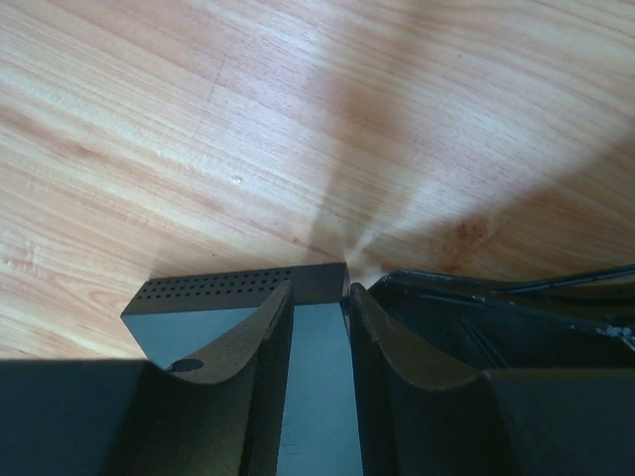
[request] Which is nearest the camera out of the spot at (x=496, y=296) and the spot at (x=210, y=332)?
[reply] spot at (x=496, y=296)
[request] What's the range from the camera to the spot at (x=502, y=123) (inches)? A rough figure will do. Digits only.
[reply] 5
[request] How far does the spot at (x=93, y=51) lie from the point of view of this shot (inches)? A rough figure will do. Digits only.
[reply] 5
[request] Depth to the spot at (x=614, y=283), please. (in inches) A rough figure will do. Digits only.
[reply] 6
